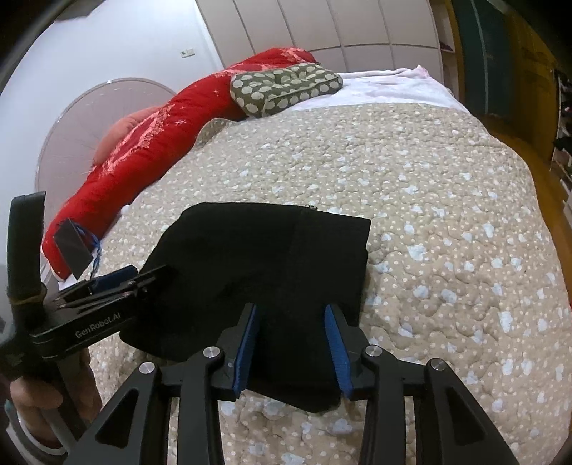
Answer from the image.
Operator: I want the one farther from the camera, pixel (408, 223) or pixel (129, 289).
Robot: Pixel (408, 223)
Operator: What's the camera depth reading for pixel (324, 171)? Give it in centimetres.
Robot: 28.6 cm
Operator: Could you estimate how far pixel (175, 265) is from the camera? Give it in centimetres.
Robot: 17.2 cm
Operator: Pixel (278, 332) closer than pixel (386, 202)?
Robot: Yes
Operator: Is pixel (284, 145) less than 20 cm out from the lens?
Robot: No
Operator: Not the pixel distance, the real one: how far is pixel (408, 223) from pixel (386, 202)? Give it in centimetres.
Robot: 4.0 cm
